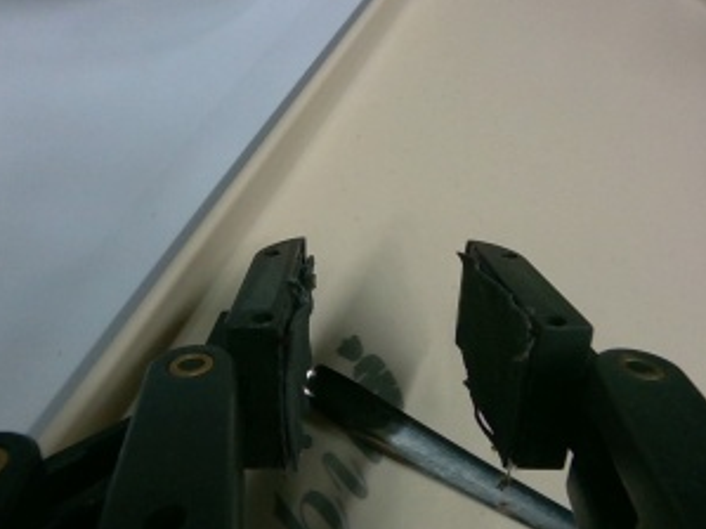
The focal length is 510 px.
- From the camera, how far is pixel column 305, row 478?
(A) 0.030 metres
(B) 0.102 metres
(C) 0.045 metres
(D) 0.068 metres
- B
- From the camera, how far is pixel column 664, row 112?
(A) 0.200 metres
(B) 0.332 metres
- A
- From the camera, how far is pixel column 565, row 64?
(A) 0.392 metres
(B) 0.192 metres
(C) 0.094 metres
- B
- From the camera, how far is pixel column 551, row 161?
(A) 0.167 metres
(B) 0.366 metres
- A
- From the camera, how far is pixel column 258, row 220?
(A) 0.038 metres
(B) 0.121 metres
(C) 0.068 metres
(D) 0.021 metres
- B
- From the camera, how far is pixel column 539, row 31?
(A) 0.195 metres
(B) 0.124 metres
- A
